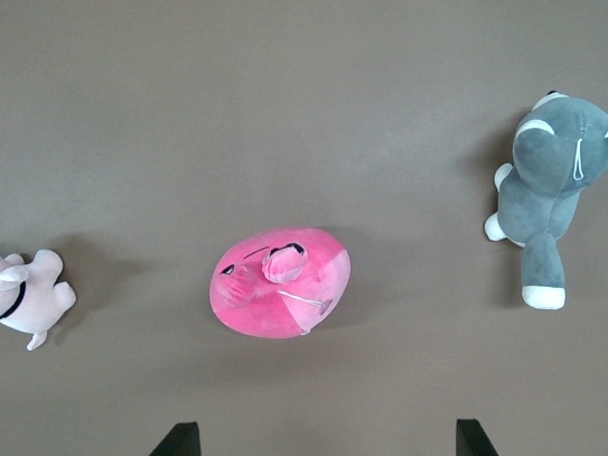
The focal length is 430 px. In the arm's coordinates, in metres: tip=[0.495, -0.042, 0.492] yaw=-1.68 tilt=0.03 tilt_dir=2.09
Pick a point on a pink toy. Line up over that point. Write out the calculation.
Pink toy: pixel (279, 282)
Going straight down, the gripper lands at: (355, 266)
Error right in the picture ~ -0.080 m
Error up in the picture ~ 0.004 m
Picture right, in the arm's axes = (cos(yaw), sin(yaw)) = (cos(-1.68), sin(-1.68)) = (-0.109, -0.994)
Picture up, in the arm's axes = (-sin(yaw), cos(yaw)) = (0.994, -0.109)
Move = error right * picture right + error up * picture up = -0.080 * (-0.109, -0.994) + 0.004 * (0.994, -0.109) = (0.013, 0.079) m
Target = tip + move = (0.495, -0.042) + (0.013, 0.079) = (0.508, 0.037) m
Distance to move = sqrt(0.013**2 + 0.079**2) = 0.080 m
Lined up before the move (within 0.02 m)? 0.080 >= 0.02, so no
